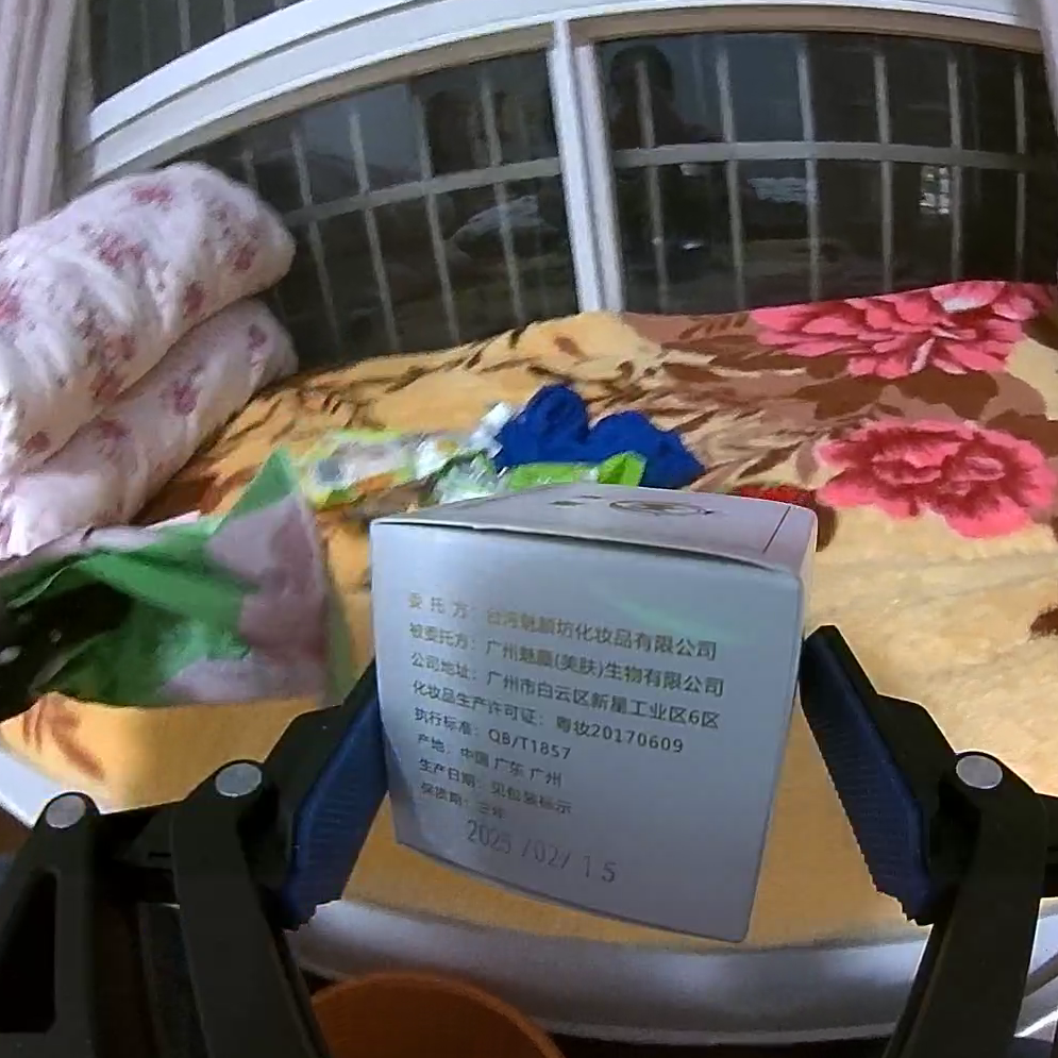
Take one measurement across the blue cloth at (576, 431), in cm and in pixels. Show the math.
Physical size ≈ 13.1 cm
Edge pixels: (507, 423), (685, 445)
Size in pixels = √((685 − 507)² + (445 − 423)²) = 179 px
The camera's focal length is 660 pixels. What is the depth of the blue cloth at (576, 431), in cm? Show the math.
Depth = focal length × physical size / size in pixels = 660 × 13.1 / 179 = 48.3 cm
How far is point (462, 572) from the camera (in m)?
0.095
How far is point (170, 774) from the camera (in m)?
0.271
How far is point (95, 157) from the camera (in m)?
0.707
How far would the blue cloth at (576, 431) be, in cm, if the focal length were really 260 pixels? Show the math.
Depth = focal length × physical size / size in pixels = 260 × 13.1 / 179 = 19.0 cm
